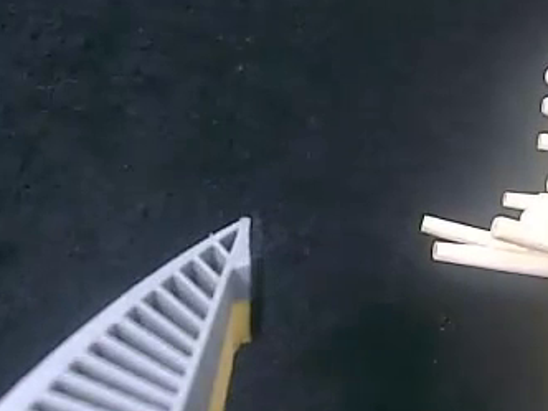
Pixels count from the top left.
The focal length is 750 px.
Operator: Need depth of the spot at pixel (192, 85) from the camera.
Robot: around 20.7cm
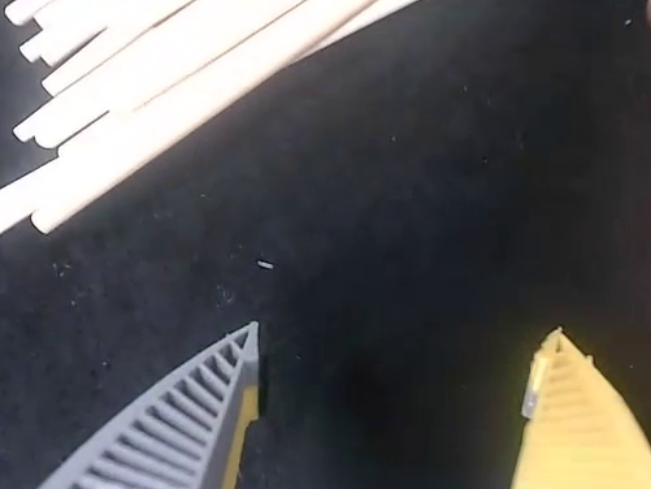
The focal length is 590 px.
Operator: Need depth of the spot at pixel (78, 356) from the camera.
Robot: around 15.2cm
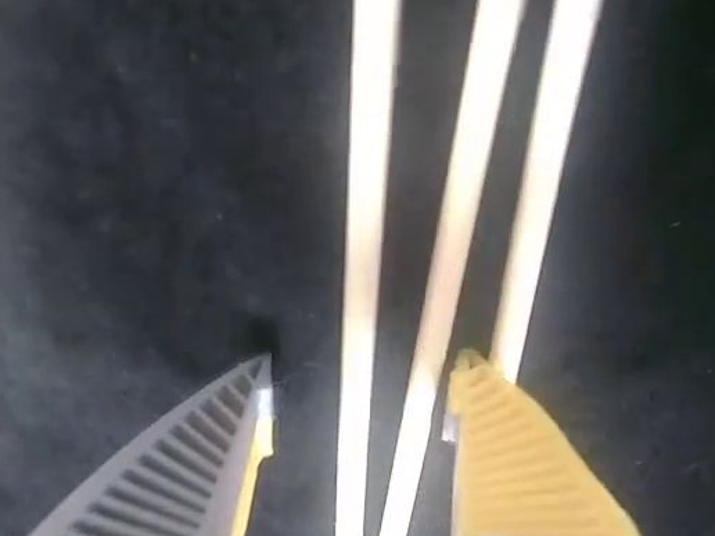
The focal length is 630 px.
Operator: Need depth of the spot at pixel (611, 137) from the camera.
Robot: around 10.8cm
